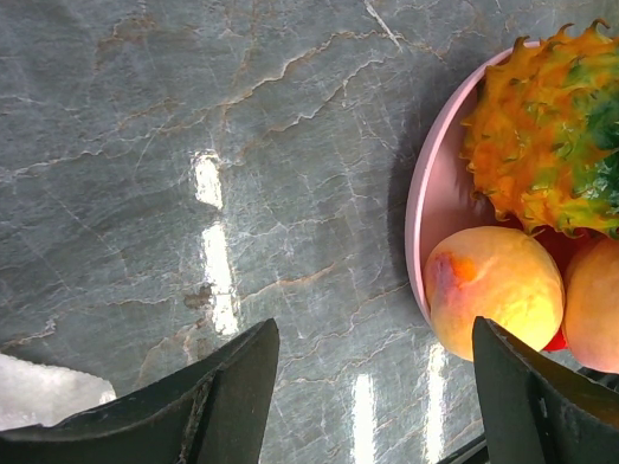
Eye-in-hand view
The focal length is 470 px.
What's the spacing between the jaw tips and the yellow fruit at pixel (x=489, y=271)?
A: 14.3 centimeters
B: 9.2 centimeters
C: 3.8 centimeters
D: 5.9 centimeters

B

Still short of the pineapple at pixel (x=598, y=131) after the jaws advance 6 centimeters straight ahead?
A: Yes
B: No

A

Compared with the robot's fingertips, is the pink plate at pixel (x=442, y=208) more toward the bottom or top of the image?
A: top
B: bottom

A

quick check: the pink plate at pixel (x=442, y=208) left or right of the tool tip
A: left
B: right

B

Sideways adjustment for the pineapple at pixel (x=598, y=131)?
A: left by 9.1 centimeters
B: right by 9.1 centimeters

B

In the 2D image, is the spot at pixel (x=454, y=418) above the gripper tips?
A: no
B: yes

A

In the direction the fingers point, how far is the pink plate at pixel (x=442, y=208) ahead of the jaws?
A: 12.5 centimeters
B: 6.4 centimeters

A

